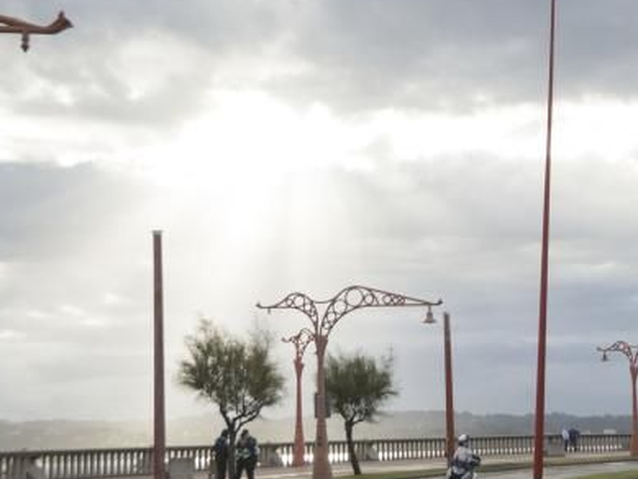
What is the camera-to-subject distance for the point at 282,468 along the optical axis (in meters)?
67.8

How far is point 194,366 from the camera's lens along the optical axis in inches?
1895

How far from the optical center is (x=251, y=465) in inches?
1601

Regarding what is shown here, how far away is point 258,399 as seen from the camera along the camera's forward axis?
48680 millimetres

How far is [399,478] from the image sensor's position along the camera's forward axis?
51227 millimetres

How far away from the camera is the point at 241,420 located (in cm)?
4838

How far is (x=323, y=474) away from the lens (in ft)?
155

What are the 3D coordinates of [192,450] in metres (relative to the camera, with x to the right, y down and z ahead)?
(-5.48, 9.29, 61.16)

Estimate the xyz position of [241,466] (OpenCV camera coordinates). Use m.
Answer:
(-2.32, 6.96, 42.40)

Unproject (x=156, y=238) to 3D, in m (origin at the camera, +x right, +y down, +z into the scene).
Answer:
(-4.37, -0.01, 38.03)

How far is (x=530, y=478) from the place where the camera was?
51687 mm

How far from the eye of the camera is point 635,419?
250 feet
